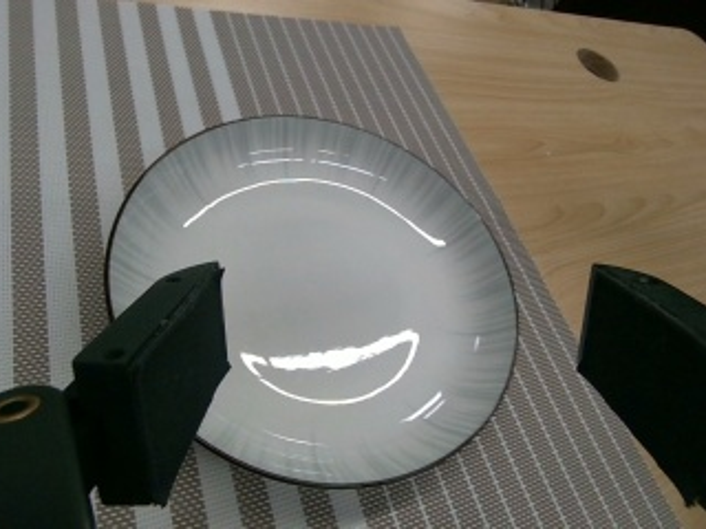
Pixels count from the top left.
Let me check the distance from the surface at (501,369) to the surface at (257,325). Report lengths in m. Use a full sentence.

The 3D distance between the surface at (501,369) and the surface at (257,325) comes to 0.108 m.

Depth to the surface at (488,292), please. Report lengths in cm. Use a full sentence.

From the viewpoint of this photo, the surface at (488,292) is 23.5 cm away.

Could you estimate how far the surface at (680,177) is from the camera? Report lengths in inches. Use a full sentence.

The surface at (680,177) has a depth from the camera of 15.8 in.

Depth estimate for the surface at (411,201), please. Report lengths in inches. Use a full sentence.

Relative to the camera, the surface at (411,201) sits at a depth of 10.2 in.

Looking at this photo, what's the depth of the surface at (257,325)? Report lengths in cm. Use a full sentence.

Along the camera's viewing axis, the surface at (257,325) is 21.2 cm out.

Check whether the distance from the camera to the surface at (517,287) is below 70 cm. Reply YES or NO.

YES

